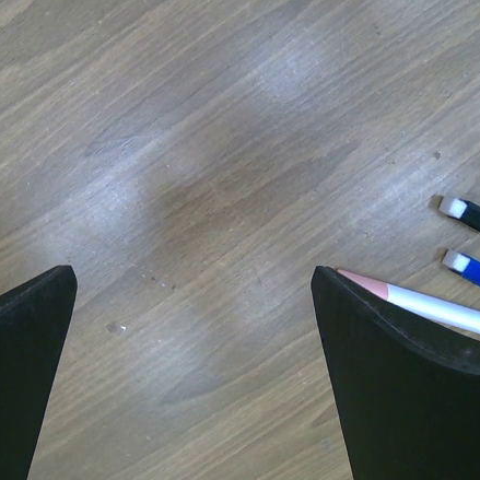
**How far ahead, along the approach direction, is the pink-capped marker at pixel 430,307 from the gripper fingers? Tell me briefly.**
Roughly 4.0 centimetres.

**The light-blue-capped marker at pixel 464,266 sits on which side of the fingers, left or right? Answer in a sentence.**
For the light-blue-capped marker at pixel 464,266, it's right.

**to reach the pink-capped marker at pixel 430,307 do the jaws go right?**
yes

**How far must the end effector move forward until its tips are level with the light-blue-capped marker at pixel 464,266? Tell me briefly.**
Close to 5.3 centimetres.

